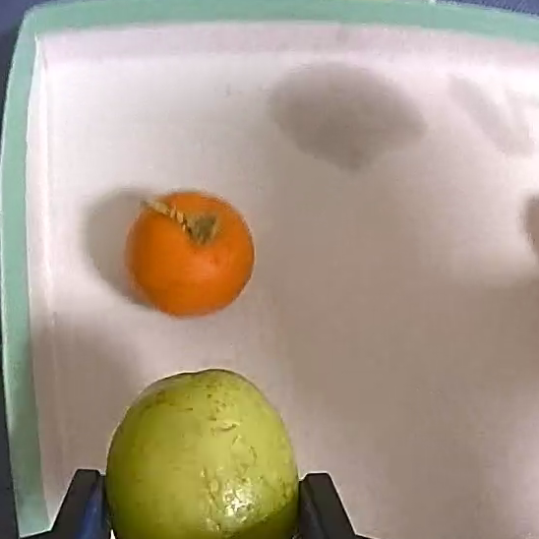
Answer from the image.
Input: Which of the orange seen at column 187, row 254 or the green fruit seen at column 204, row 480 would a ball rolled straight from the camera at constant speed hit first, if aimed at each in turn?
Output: The green fruit
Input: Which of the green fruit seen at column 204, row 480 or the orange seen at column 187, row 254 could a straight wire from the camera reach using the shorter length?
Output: The green fruit
